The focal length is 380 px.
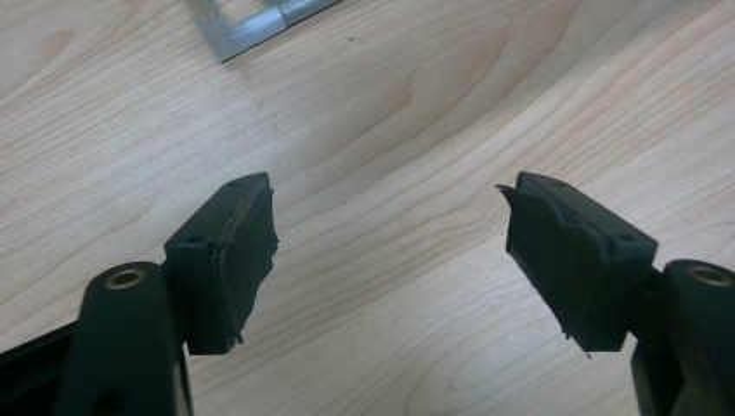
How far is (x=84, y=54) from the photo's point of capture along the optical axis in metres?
0.174

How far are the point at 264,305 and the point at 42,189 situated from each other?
11.2 centimetres

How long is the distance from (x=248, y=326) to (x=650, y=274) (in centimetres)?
14.1

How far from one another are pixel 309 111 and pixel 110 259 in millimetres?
108

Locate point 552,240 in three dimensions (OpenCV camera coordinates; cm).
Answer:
(4.3, 0.7, 8.7)

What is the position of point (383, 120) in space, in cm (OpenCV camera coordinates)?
(0.7, -4.0, 17.2)

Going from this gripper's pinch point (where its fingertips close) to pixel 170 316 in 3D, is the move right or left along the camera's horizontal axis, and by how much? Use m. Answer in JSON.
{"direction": "left", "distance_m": 0.038}

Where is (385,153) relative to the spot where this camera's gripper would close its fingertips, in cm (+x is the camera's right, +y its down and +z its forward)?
(0.3, -2.0, 6.2)

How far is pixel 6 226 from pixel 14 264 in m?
0.017

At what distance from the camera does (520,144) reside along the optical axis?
0.172 m

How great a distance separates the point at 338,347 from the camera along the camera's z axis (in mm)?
159

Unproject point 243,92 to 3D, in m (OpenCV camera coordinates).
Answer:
(-0.057, -0.053, 0.173)

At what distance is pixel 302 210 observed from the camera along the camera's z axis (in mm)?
166

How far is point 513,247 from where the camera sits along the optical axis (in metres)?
0.104

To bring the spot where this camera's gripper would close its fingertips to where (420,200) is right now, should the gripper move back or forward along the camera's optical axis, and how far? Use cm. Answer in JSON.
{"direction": "forward", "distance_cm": 6.0}

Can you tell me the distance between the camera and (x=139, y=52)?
6.87 inches

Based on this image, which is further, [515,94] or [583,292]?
[515,94]

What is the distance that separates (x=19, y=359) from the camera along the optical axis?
61 mm

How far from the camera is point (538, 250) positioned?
0.304 ft

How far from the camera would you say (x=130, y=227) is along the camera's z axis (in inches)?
6.46

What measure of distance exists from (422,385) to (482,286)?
4.9 centimetres

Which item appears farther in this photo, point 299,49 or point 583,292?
point 299,49

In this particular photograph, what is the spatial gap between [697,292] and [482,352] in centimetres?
10.6

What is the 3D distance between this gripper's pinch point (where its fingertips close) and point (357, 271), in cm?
6.4

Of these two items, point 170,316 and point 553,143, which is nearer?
point 170,316
